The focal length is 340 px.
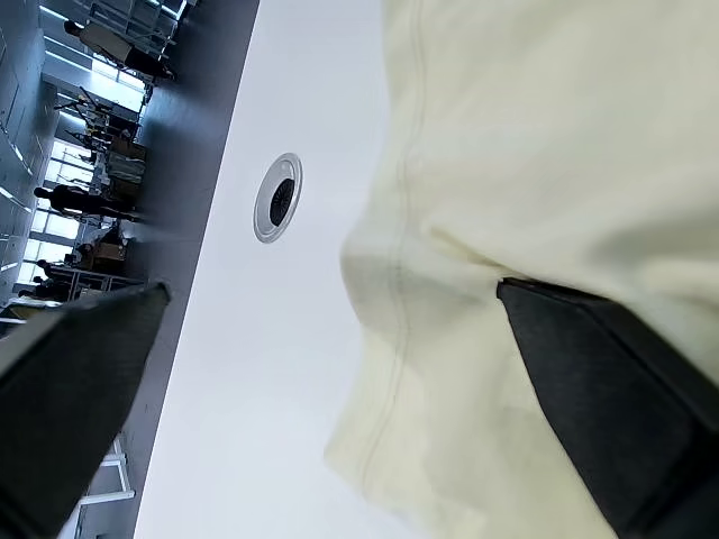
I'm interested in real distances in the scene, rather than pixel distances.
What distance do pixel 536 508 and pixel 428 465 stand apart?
3.2 centimetres

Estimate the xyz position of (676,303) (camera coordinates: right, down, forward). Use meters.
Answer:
(0.062, 0.004, 0.066)

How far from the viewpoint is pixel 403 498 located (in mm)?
108

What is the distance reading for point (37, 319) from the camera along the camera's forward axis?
0.201ft

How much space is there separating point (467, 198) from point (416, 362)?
0.185 ft

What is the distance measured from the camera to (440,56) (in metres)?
0.137

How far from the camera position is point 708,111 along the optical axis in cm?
6.6

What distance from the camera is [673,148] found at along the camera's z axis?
0.070 metres

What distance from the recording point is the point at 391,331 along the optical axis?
12.6 centimetres

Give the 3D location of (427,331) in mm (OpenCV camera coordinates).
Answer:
(23, 16, 113)

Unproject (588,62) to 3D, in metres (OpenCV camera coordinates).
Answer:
(0.061, -0.059, 0.089)

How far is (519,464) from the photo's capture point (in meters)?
0.082

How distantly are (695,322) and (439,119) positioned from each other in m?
0.100

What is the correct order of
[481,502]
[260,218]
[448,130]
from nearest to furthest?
1. [481,502]
2. [448,130]
3. [260,218]

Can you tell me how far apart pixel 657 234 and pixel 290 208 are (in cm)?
20.4

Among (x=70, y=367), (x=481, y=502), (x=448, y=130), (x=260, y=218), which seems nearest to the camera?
(x=70, y=367)

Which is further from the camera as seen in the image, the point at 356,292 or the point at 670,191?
the point at 356,292

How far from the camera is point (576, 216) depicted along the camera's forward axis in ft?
0.267

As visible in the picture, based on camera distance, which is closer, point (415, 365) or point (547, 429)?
point (547, 429)

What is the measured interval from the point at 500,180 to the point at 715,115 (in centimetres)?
4.6

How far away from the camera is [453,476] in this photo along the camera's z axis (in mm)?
95

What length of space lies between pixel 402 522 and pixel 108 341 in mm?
97
